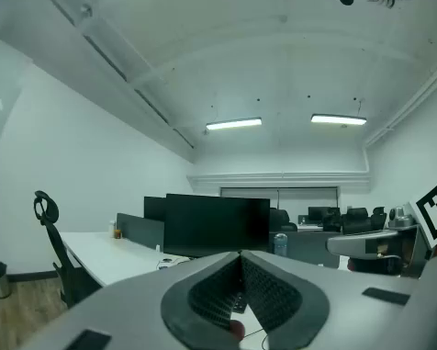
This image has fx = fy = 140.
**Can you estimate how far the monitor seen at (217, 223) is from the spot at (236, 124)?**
around 8.1 ft

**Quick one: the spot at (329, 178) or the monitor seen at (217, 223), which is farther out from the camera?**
the spot at (329, 178)

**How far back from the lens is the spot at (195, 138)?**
around 14.7 ft

